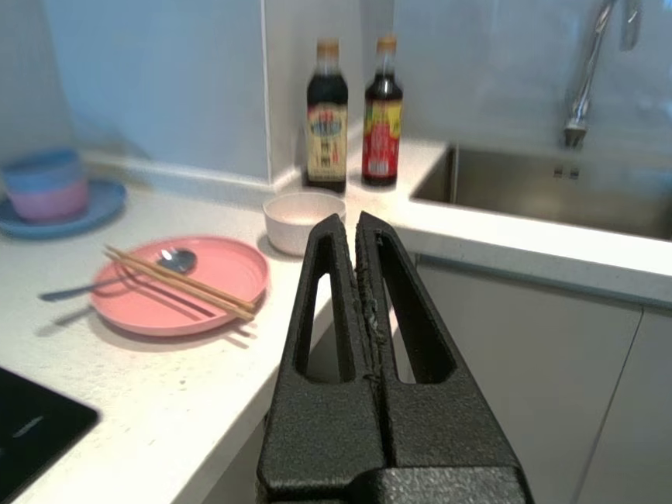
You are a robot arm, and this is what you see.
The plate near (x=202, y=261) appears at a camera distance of 63.9cm.
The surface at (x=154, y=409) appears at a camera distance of 43.4cm.
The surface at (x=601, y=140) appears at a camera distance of 118.4cm.
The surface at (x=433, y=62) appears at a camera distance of 124.8cm.
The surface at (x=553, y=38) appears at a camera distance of 112.5cm.
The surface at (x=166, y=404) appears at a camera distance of 43.8cm.
